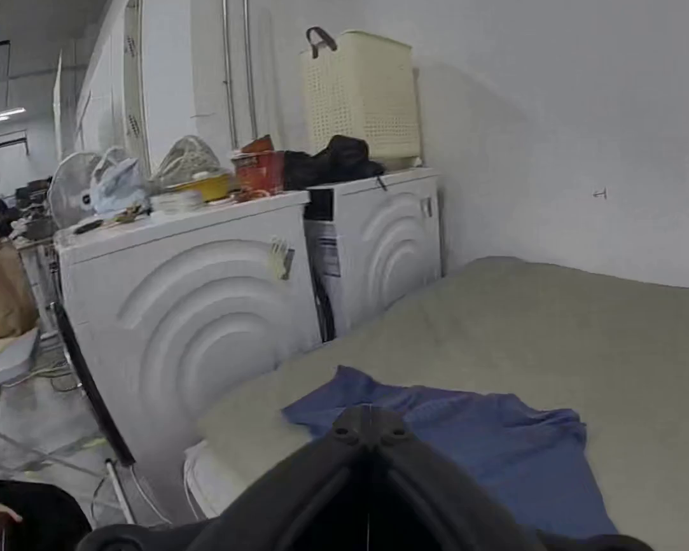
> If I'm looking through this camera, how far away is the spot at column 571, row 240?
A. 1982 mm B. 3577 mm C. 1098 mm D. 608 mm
C
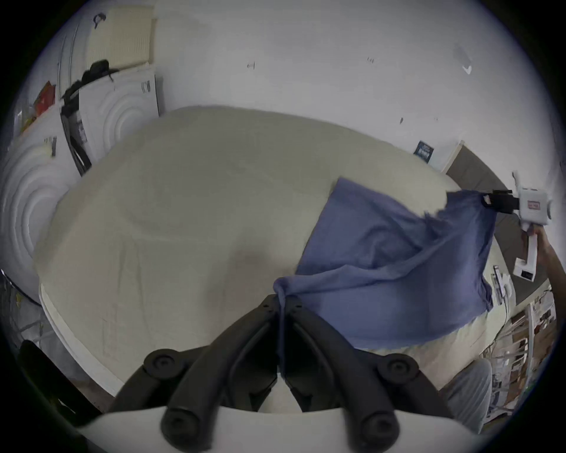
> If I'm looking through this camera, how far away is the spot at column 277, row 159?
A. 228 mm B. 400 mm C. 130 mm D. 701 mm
B
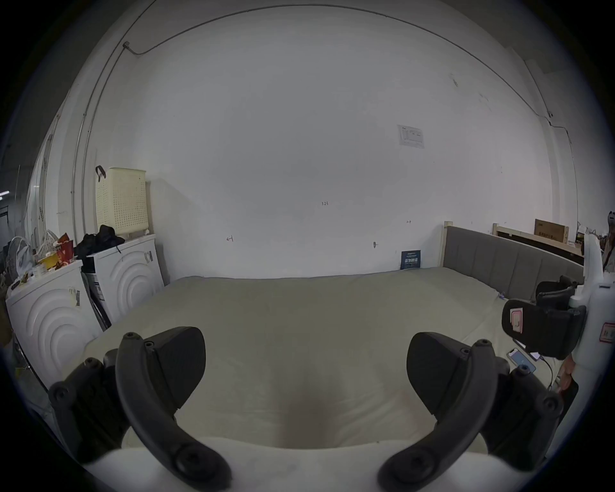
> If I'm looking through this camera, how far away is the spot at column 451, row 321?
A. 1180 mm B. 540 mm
B
